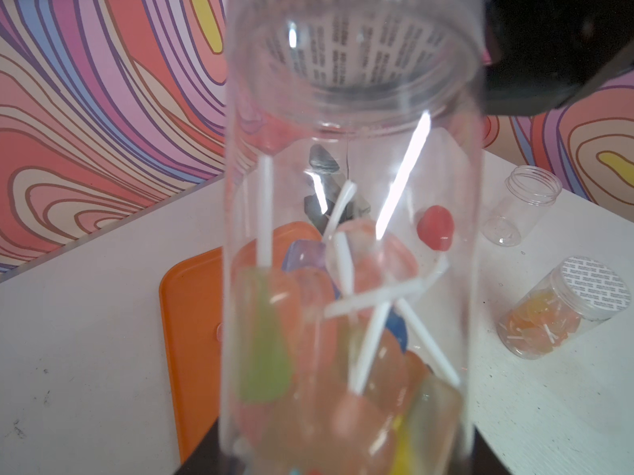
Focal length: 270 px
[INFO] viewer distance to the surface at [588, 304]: 8.8 inches
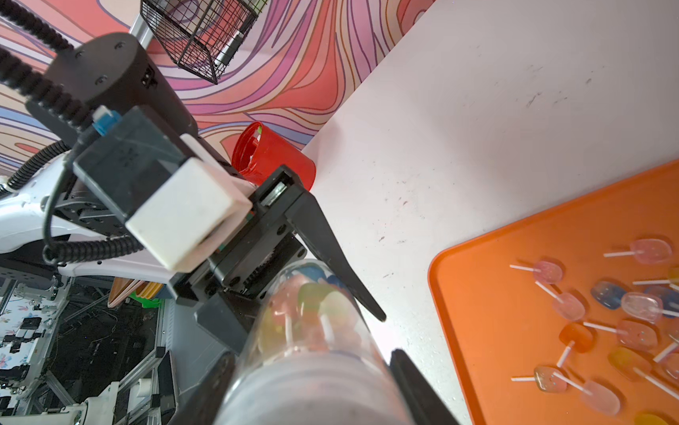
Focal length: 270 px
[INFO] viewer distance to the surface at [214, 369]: 3.1 inches
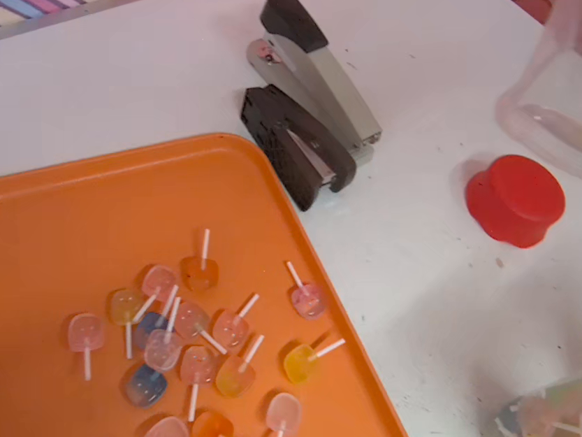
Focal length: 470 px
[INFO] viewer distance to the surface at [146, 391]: 10.4 inches
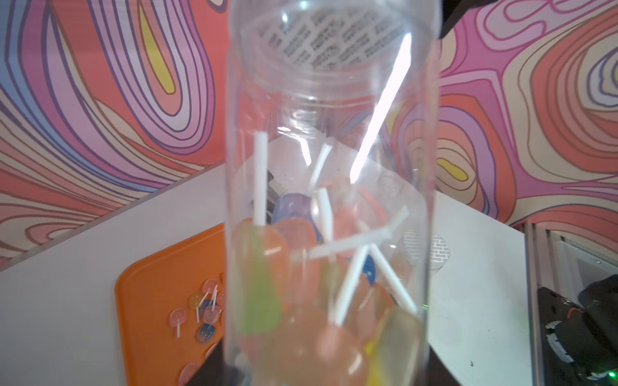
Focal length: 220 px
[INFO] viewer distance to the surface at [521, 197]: 21.7 inches
